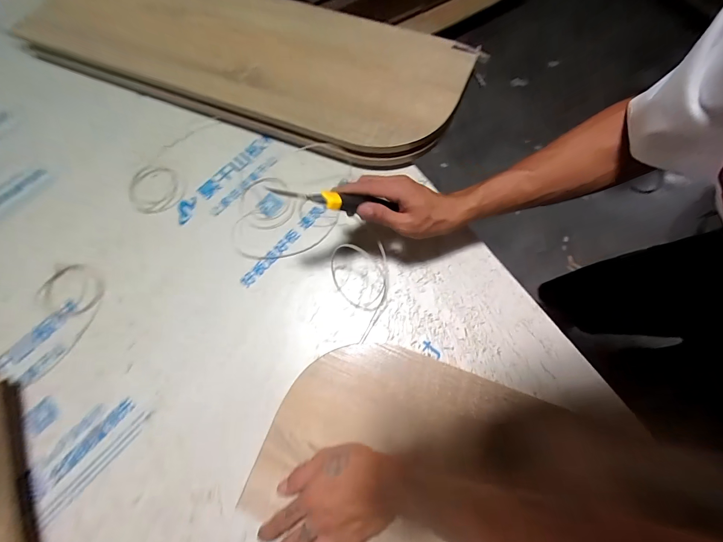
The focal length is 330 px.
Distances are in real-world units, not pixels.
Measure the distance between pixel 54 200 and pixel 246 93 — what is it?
1.117 ft

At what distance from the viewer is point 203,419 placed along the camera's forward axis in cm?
41.3

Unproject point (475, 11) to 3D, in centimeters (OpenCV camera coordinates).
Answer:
(67.2, -152.9, 194.9)

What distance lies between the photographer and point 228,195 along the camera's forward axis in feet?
1.716

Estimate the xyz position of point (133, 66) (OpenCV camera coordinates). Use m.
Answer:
(-0.392, -0.352, 0.569)

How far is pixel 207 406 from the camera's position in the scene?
0.417 metres

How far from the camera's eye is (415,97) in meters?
0.527

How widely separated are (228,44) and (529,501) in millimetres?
750

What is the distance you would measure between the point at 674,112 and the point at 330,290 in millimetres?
396

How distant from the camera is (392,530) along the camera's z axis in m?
0.358

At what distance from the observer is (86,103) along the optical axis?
1.935 ft

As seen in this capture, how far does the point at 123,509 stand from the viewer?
1.259 feet

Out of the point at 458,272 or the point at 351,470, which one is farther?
the point at 458,272

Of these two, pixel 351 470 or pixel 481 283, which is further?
pixel 481 283

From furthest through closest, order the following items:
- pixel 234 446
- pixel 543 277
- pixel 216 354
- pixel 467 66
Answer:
pixel 543 277 > pixel 467 66 > pixel 216 354 > pixel 234 446

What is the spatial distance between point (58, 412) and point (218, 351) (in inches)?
8.18

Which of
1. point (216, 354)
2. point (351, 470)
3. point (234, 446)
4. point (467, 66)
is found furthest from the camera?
point (467, 66)

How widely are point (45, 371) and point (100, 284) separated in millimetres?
127

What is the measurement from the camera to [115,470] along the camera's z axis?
394mm

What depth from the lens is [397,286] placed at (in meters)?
0.464

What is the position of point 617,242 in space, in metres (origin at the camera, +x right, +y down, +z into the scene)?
(0.982, -0.108, 1.267)

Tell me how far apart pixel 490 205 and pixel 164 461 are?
50.3 centimetres

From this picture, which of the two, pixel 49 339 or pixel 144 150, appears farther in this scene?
pixel 144 150
